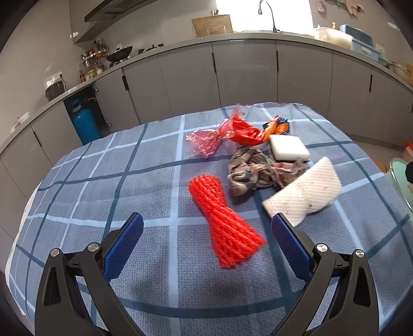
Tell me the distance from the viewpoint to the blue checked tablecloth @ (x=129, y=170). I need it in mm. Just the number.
272

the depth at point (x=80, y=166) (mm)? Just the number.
320

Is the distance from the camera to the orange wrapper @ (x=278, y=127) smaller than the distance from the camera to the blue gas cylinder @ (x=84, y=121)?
Yes.

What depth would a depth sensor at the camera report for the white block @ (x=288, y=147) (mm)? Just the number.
205

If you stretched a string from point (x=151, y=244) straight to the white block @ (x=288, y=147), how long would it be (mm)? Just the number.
219

